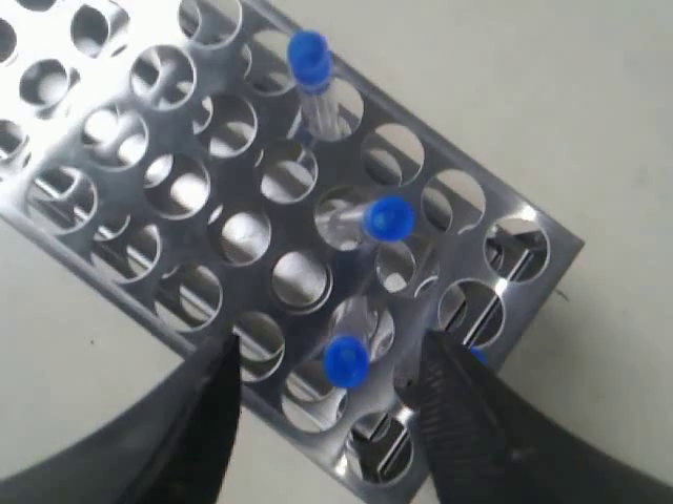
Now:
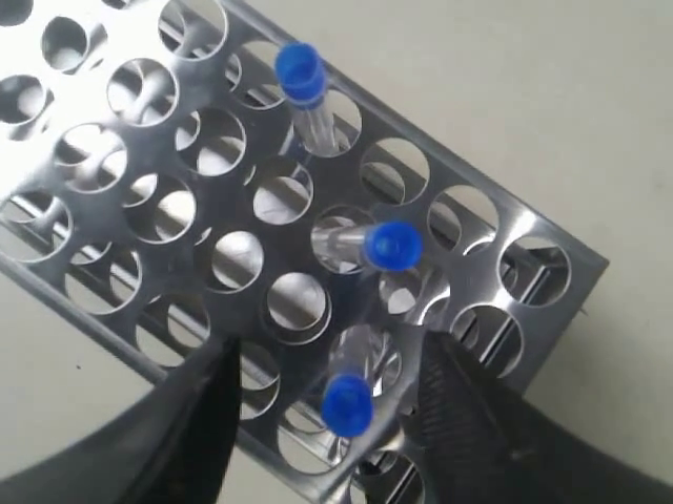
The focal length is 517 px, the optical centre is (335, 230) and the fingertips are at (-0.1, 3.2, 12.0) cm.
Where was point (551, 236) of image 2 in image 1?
[533, 219]
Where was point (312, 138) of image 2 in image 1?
[318, 123]
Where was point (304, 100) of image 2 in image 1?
[312, 85]
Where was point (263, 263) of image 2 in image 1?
[270, 239]
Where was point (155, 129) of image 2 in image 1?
[173, 112]
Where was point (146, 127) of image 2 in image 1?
[165, 111]
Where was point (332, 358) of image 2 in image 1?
[332, 327]
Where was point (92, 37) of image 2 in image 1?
[114, 24]
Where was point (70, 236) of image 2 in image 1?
[95, 210]
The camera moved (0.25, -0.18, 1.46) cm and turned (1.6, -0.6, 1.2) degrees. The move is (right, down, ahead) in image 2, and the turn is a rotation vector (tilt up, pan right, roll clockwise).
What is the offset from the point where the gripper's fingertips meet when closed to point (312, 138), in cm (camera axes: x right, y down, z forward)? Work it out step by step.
In image 1: (318, 123)
Lens distortion: small
With the camera's turn undone = (318, 123) rotated by (-1.6, 0.6, -1.2) degrees = (321, 138)
Disparity in x = 321 - 312 = 9 px, too small to triangulate
Depth by eye ≈ 15.4 cm
Right of the camera = (x - centre x) · depth / focal length = (312 - 335) · 15.4 / 517 = -0.7 cm
Down from the camera = (y - centre y) · depth / focal length = (138 - 230) · 15.4 / 517 = -2.7 cm
Offset = (right, down, depth) - fingertips = (-0.7, -2.7, 15.4) - (-0.1, 3.2, 12.0) = (-0.6, -5.9, 3.4) cm
If I closed now, would that point be between the fingertips? no
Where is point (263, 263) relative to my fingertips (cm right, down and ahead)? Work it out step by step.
In image 1: (270, 239)
Lens distortion: small
With the camera's turn undone = (270, 239) rotated by (-1.6, 0.6, -1.2) degrees = (276, 255)
Disparity in x = 276 - 263 = 13 px
Pixels from centre = 276 - 335 = -59 px
Depth = (focal length · move right - pixels from centre · move ahead) / disparity = (517 · 0.25 - (-59) · 1.46) / 13 = (129.25 - (-86.14)) / 13 = 215.39 / 13 = 16.6 cm
Right of the camera = (x - centre x) · depth / focal length = (263 - 335) · 16.6 / 517 = -2.3 cm
Down from the camera = (y - centre y) · depth / focal length = (263 - 230) · 16.6 / 517 = 1.1 cm
Offset = (right, down, depth) - fingertips = (-2.3, 1.1, 16.6) - (-0.1, 3.2, 12.0) = (-2.2, -2.1, 4.6) cm
If I closed now, would that point be between the fingertips? no
